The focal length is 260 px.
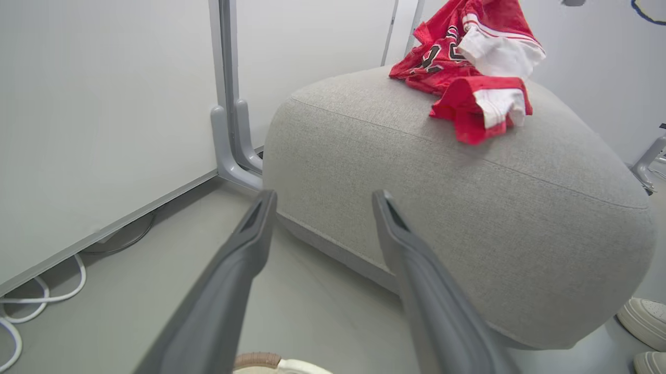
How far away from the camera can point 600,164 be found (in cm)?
28.8

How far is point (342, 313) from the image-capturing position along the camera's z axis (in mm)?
464

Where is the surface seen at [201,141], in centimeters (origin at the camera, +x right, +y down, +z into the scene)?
(-30.4, -8.9, 59.1)

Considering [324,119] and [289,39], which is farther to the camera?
[289,39]

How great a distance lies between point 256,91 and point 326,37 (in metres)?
0.38

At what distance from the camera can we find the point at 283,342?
41.2 cm

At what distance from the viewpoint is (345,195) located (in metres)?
0.39

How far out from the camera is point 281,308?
0.46 m

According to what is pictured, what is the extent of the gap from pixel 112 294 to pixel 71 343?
8.8cm

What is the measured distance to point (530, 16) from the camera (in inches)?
40.19

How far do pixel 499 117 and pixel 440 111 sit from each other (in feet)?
0.23

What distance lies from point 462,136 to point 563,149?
0.431ft

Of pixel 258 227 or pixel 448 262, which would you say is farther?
pixel 448 262

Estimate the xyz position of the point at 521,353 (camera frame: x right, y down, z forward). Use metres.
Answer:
(0.331, 0.305, 0.423)

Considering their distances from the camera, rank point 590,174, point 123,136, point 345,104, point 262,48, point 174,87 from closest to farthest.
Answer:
point 590,174
point 345,104
point 123,136
point 174,87
point 262,48

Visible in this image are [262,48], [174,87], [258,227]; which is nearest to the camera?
[258,227]

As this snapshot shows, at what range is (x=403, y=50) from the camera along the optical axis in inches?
56.40

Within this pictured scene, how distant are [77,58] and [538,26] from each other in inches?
59.07

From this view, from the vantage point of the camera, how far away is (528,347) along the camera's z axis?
342 millimetres

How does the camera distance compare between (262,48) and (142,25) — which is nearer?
(142,25)

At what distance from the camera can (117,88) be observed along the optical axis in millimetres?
401

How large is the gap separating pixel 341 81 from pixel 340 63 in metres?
0.67

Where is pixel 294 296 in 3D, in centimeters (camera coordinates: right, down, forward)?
(-7.1, 22.4, 48.1)
